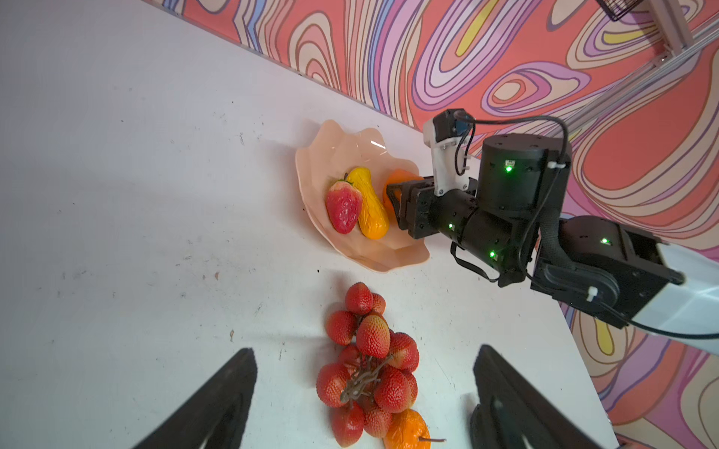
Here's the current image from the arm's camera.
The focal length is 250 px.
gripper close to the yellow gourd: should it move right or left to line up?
right
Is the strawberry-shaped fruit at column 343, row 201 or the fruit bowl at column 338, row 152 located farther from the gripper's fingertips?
fruit bowl
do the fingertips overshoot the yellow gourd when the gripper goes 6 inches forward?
Nope.
